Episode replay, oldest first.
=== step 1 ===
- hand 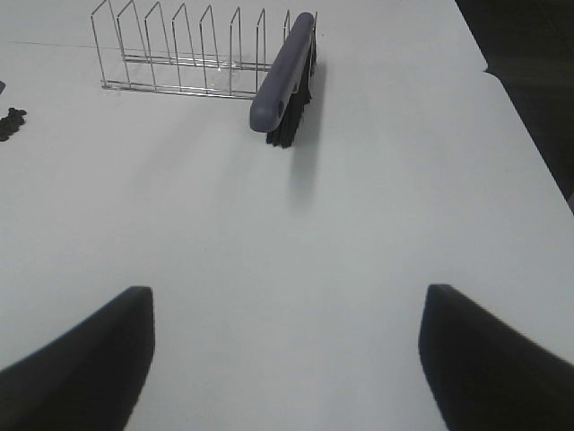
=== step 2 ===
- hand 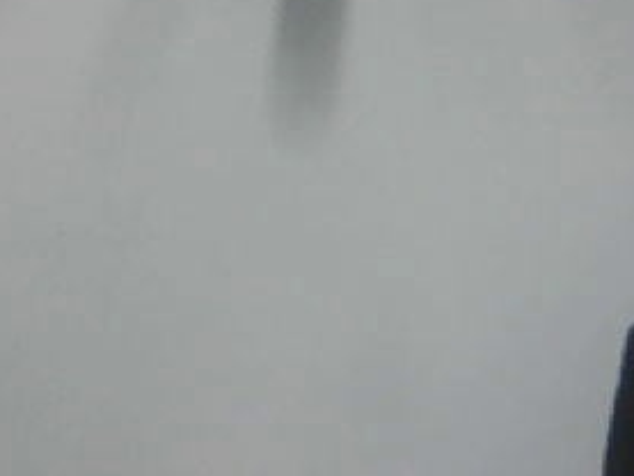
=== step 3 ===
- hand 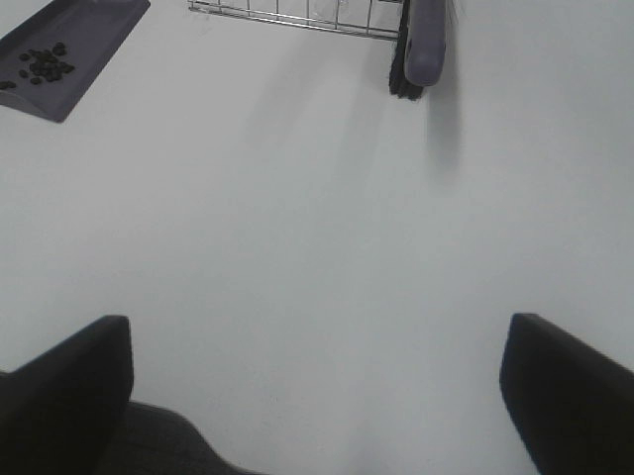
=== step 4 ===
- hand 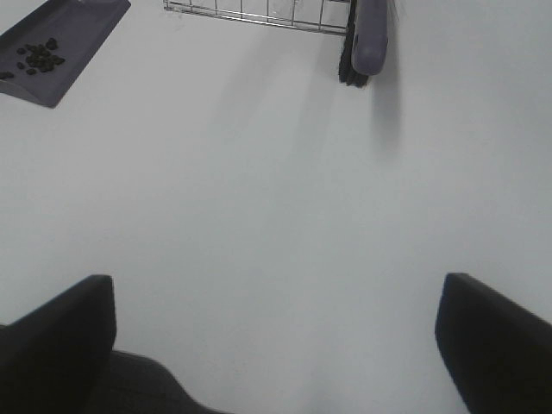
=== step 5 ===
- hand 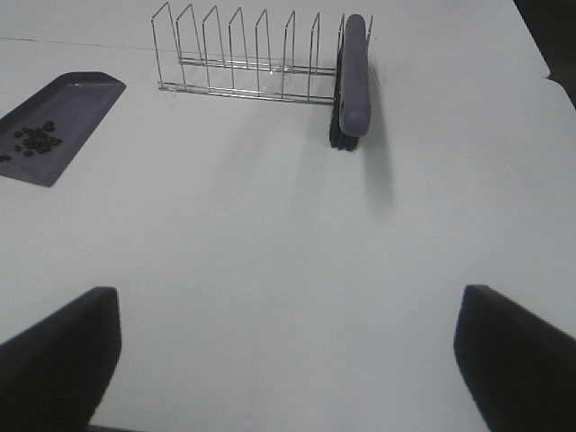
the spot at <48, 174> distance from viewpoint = 21 in.
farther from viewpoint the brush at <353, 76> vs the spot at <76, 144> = The spot at <76, 144>.
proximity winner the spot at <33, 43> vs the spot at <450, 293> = The spot at <450, 293>.
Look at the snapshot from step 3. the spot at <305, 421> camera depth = 13 in.
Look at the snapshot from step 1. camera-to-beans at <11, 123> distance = 22 in.
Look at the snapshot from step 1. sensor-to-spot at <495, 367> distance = 3 in.
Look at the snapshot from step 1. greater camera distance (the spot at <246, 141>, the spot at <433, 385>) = The spot at <246, 141>.
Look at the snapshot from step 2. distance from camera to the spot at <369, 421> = 16 in.
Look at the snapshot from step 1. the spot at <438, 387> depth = 4 in.
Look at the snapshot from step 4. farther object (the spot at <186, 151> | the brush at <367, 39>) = The spot at <186, 151>.
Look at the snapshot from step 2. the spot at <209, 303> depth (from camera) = 17 in.
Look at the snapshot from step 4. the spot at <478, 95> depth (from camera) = 20 in.
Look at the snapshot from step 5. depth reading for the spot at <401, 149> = 23 in.
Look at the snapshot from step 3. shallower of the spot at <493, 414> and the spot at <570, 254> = The spot at <493, 414>.
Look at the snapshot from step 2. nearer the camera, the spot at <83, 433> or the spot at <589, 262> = The spot at <83, 433>.
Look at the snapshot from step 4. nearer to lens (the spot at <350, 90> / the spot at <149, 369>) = The spot at <149, 369>.
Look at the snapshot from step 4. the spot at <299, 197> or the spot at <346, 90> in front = The spot at <299, 197>.
